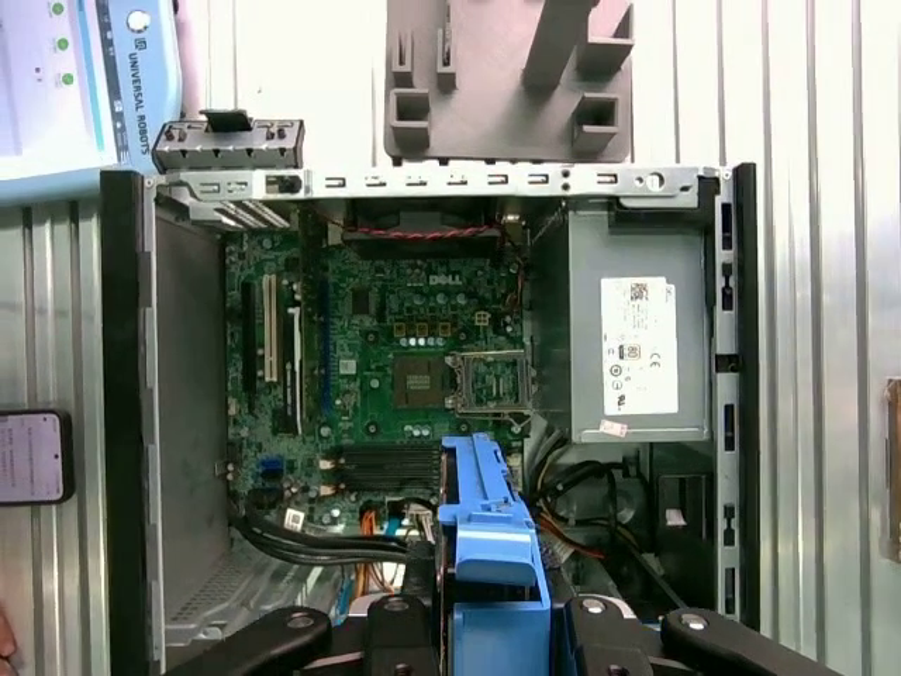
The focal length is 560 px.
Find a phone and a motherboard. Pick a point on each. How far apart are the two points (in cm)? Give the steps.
Phone: pixel (35, 437), depth ≈ 45.8 cm
Motherboard: pixel (370, 352), depth ≈ 45.6 cm
Difference in the image plane ≈ 28.9 cm
Depth difference = 45.8 - 45.6 = 0.2 cm
Distance = √(difference in the image plane² + depth difference²) = √(28.9² + 0.2²) = 28.9 cm
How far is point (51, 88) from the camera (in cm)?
44.0
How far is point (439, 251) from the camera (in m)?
0.366
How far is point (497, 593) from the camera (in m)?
0.117
